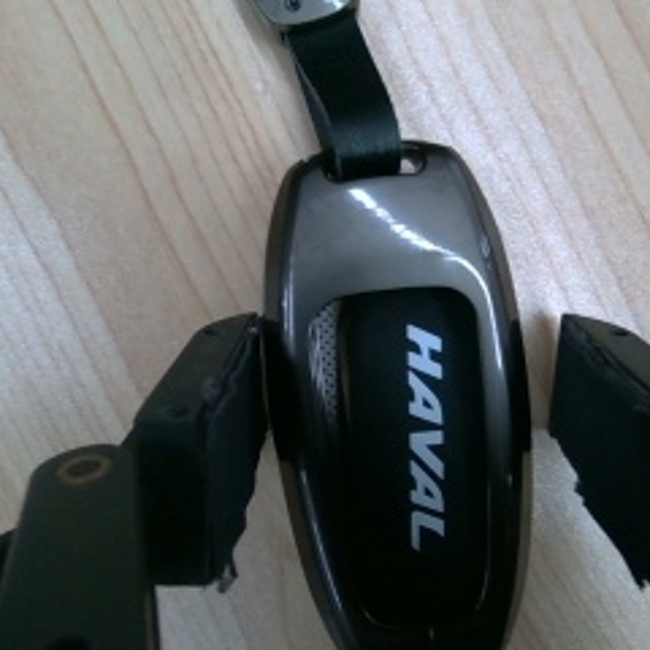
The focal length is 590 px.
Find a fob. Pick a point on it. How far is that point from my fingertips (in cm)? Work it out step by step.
Where the fingertips would meet: pixel (405, 358), depth: about 11.2 cm
Fob: pixel (394, 348), depth: about 9.6 cm
Forward = object depth - fingertip depth = 9.6 - 11.2 = -1.6 cm
Right of the fingertips: about -0.3 cm
Down from the fingertips: about -0.3 cm
Straight-line distance = sqrt(forward^2 + right^2 + down^2) = sqrt((-1.6)^2 + (-0.3)^2 + (-0.3)^2) = 1.7 cm
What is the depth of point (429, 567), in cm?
8.9
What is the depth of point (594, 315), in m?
0.108
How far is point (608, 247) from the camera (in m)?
0.108
